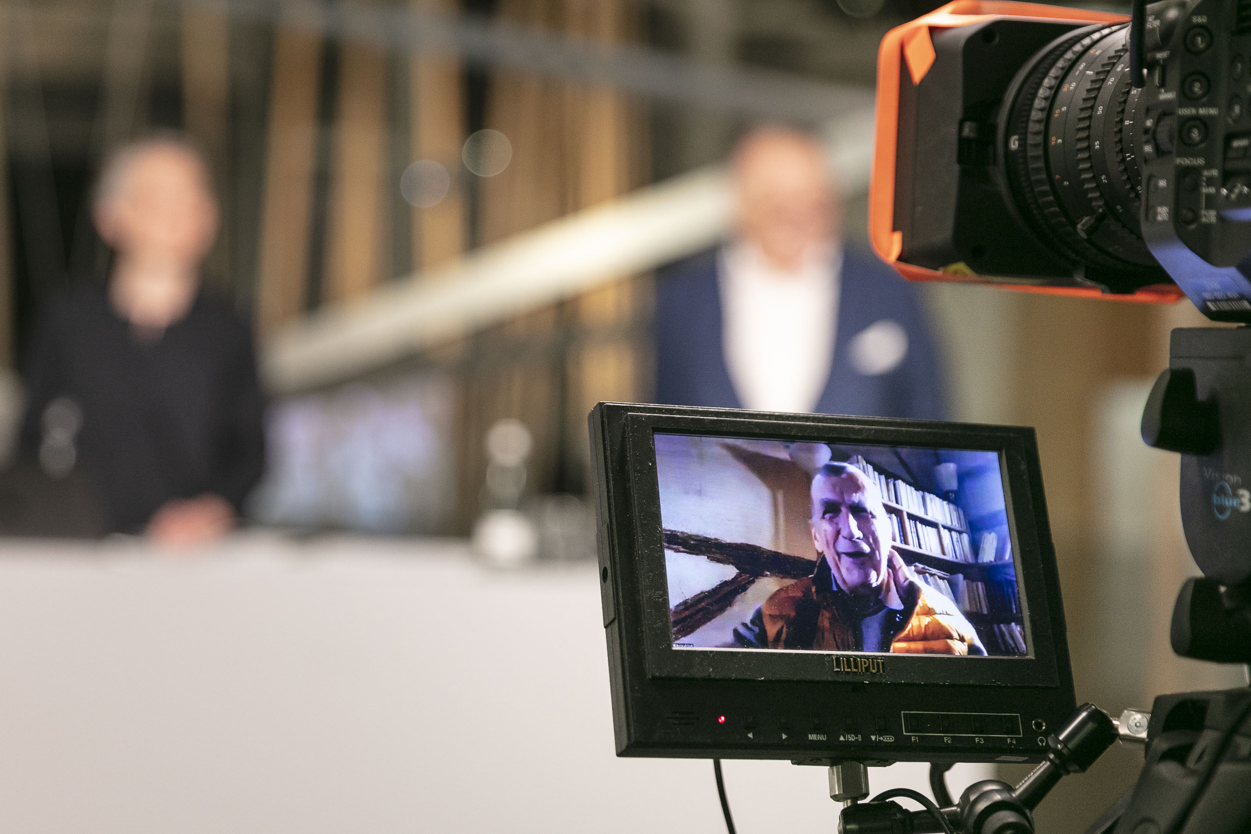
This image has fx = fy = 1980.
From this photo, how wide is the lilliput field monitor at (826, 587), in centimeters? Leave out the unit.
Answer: 18.2
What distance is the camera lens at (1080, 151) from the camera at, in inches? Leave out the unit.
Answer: 30.6
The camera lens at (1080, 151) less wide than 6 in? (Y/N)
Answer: Y.
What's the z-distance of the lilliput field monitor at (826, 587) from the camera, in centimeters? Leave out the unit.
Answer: 77.2
